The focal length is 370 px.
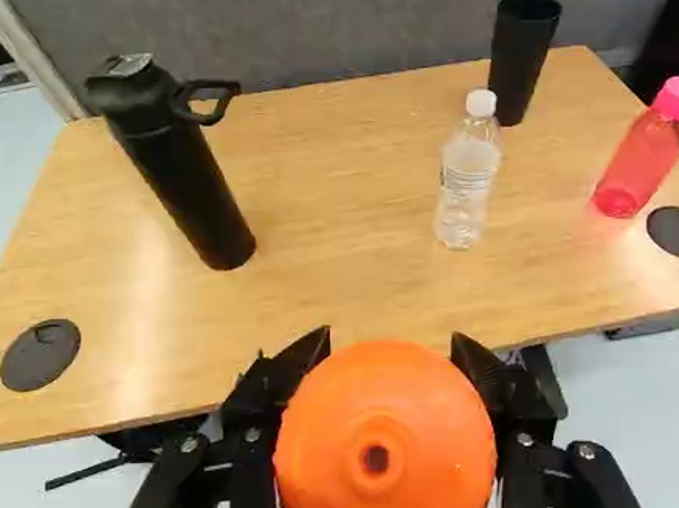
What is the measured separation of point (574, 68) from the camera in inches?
28.26

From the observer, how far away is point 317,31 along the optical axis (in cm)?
74.2

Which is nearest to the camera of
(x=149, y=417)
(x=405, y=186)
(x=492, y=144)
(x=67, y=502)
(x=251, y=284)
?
(x=492, y=144)

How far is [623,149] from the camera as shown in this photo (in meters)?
0.433

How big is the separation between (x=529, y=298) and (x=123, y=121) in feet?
1.506

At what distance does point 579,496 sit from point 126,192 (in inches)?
28.15

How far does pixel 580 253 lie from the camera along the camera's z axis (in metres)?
0.460

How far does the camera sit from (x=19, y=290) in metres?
0.560

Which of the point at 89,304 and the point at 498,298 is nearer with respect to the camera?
the point at 498,298

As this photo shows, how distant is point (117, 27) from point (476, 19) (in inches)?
25.81

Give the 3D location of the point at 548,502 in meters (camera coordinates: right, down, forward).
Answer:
(0.063, 0.075, 0.099)

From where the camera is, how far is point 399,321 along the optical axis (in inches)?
17.39

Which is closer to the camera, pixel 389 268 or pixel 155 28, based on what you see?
pixel 389 268

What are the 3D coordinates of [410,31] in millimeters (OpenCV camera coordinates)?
(141, -436, 751)

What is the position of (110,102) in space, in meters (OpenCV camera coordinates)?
(-0.190, -0.126, 0.348)

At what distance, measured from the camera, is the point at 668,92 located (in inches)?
14.48

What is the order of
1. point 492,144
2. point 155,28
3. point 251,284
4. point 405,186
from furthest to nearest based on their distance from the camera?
point 155,28
point 405,186
point 251,284
point 492,144

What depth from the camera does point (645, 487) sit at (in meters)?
0.804

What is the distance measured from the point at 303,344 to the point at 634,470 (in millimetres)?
1142

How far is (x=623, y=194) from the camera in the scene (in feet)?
1.491

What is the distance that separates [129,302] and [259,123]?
39.5cm

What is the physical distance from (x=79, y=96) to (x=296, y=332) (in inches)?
26.88

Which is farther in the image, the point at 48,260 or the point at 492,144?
the point at 48,260
